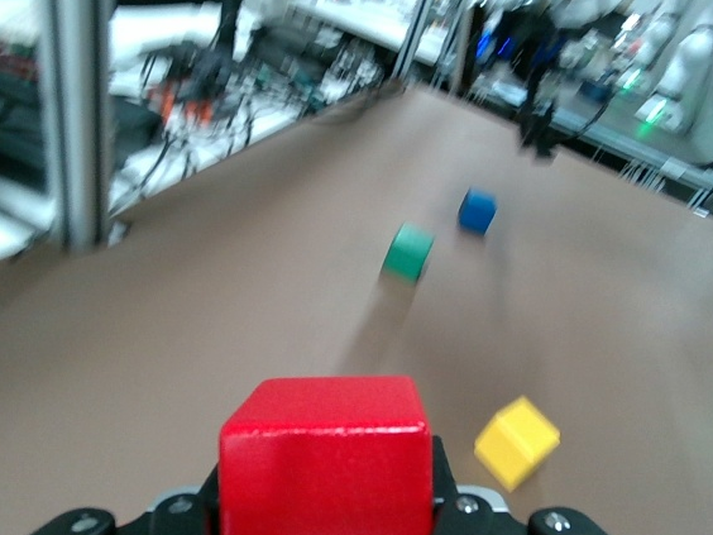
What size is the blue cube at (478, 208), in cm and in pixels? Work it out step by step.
True size ≈ 6.6 cm
Opposite edges: (470, 229), (485, 192)
Apparent size = √((485 - 470)² + (229 - 192)²) = 40 px
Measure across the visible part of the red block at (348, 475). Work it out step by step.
True size ≈ 4.7 cm
Opposite edges: (219, 475), (431, 475)
Apparent size = 431 - 219 = 212 px
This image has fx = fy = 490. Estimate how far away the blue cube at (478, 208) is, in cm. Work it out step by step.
Depth = focal length · true size / apparent size = 490 · 6.6 / 40 = 80.8 cm
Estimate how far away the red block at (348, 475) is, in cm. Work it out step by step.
Depth = focal length · true size / apparent size = 490 · 4.7 / 212 = 10.9 cm
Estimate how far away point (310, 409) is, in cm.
12.0
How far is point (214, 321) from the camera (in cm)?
50.8
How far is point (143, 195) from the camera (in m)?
0.64
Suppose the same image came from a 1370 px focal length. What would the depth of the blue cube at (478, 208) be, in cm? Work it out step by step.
Depth = focal length · true size / apparent size = 1370 · 6.6 / 40 = 226.1 cm
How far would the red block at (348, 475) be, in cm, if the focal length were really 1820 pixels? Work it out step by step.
Depth = focal length · true size / apparent size = 1820 · 4.7 / 212 = 40.3 cm
